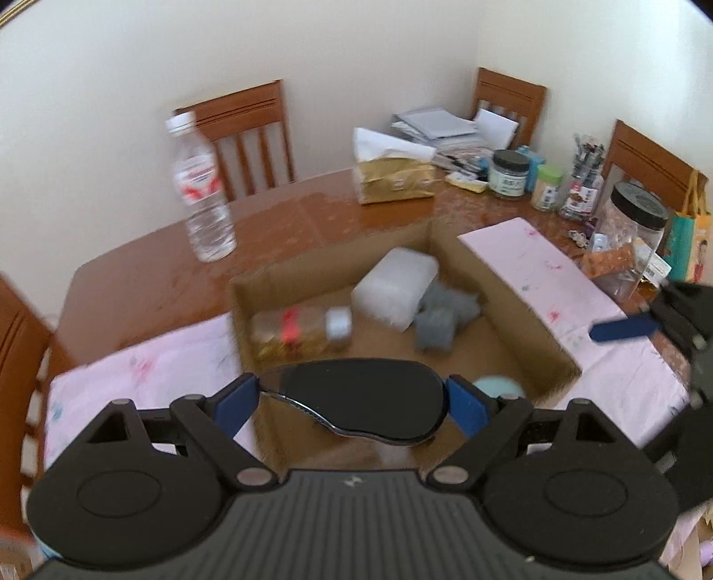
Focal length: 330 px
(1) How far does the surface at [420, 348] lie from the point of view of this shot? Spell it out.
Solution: thirty-two centimetres
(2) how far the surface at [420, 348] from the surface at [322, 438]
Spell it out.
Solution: thirteen centimetres
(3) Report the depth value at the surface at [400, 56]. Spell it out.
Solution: one hundred thirteen centimetres
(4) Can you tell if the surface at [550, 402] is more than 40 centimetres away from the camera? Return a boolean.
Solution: false
